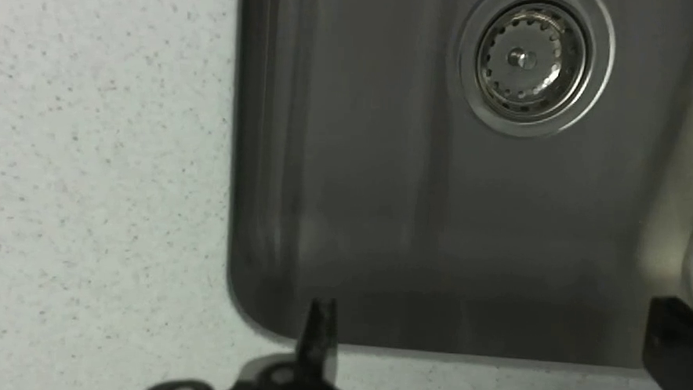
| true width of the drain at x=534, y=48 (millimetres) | 83 |
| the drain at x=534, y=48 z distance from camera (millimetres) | 431 |
